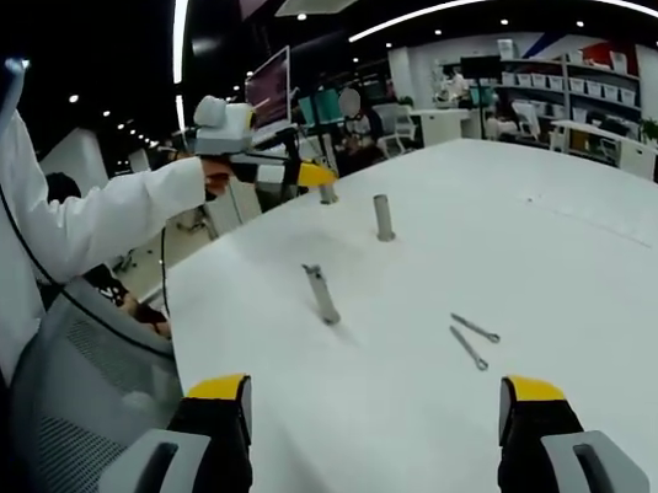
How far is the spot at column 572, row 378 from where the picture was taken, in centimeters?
11 cm
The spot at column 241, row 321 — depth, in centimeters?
29 cm
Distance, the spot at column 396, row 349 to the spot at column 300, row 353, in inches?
3 in
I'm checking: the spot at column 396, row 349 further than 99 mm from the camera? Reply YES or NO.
YES
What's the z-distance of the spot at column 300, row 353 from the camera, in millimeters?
229 mm
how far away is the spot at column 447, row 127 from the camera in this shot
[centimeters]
286 cm
